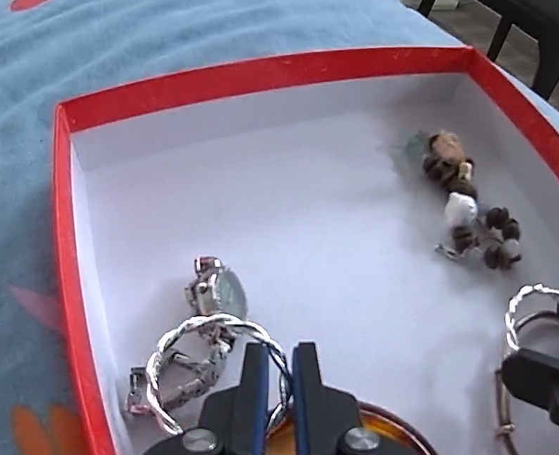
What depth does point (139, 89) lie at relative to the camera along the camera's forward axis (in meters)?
0.156

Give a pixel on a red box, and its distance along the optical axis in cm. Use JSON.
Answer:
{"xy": [65, 219], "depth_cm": 12.4}

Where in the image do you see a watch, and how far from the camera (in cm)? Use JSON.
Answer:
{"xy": [220, 296], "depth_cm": 13.3}

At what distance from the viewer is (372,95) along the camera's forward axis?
201mm

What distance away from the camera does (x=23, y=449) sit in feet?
0.341

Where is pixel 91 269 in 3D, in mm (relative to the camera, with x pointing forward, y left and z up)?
(141, 65, -14)

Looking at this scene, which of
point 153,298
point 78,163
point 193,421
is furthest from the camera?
point 78,163

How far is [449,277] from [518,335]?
36mm

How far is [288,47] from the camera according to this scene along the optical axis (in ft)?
0.809

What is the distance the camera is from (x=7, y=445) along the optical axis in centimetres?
10.3

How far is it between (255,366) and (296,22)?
239 millimetres

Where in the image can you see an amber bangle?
(393, 420)

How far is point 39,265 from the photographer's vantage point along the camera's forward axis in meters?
0.144

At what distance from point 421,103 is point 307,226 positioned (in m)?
0.101

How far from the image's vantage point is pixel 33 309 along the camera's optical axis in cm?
13.3

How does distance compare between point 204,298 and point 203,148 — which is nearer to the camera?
point 204,298

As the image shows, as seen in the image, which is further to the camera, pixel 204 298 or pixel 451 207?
pixel 451 207

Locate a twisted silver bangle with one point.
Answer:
(174, 353)

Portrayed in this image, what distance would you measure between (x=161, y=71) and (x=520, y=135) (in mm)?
191

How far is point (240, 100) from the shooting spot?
17.9 centimetres

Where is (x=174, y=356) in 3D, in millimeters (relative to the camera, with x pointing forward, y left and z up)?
(126, 32, -39)
